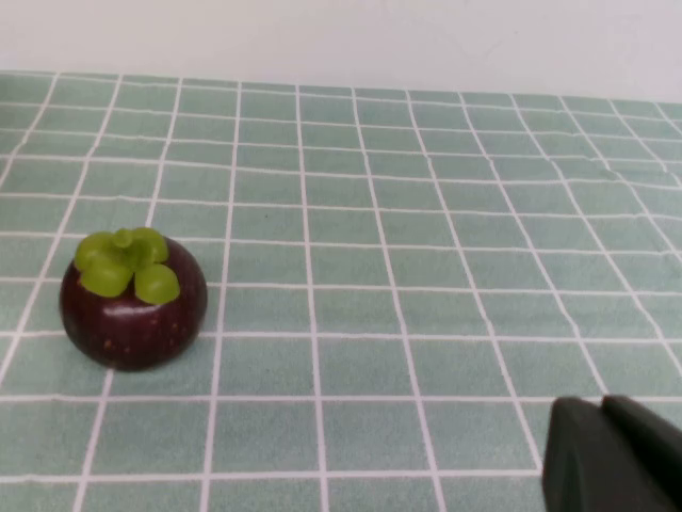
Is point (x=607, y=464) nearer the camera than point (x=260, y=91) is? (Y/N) Y
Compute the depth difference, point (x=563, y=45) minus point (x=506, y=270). about 16.0 centimetres
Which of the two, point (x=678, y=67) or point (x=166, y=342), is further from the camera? point (x=678, y=67)
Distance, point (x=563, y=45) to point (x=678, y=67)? about 11.6 centimetres
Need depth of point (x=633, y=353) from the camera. about 35.9 centimetres
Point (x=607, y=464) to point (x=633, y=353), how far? about 29.7 centimetres
